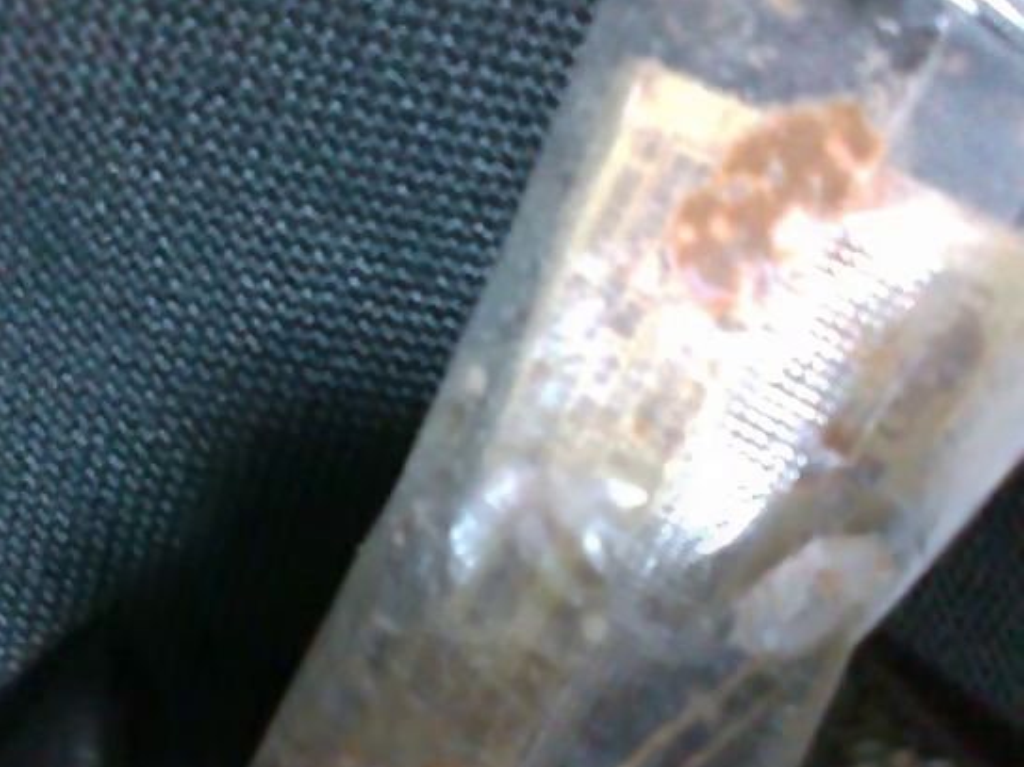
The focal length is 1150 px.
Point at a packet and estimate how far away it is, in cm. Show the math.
Position in the image: (664, 477)
Endpoints: (449, 374), (909, 587)
Apparent span = √((909 - 449)² + (587 - 374)²) = 507 px
True span ≈ 3.7 cm
Distance = focal length × true span / apparent span = 1150 × 3.7 / 507 = 8.4 cm
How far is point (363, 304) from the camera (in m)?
0.106
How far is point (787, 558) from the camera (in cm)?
8.2
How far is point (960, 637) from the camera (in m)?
0.122
